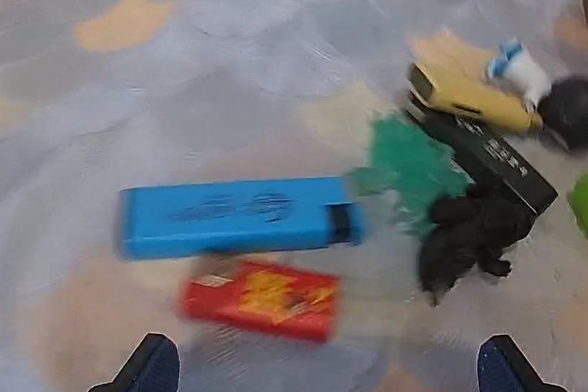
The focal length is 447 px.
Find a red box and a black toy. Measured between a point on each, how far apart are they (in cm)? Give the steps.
Red box: pixel (261, 300), depth ≈ 12.9 cm
Black toy: pixel (467, 237), depth ≈ 14.7 cm
Difference in the image plane ≈ 7.0 cm
Depth difference = 14.7 − 12.9 = 1.8 cm
Straight-line distance = √(difference in the image plane² + depth difference²) = √(7.0² + 1.8²) = 7.2 cm
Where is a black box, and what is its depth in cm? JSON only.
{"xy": [496, 161], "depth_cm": 17.6}
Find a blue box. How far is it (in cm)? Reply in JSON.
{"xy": [232, 218], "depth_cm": 14.1}
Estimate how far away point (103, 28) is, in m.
0.203
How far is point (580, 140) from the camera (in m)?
0.194
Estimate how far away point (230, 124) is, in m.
0.179
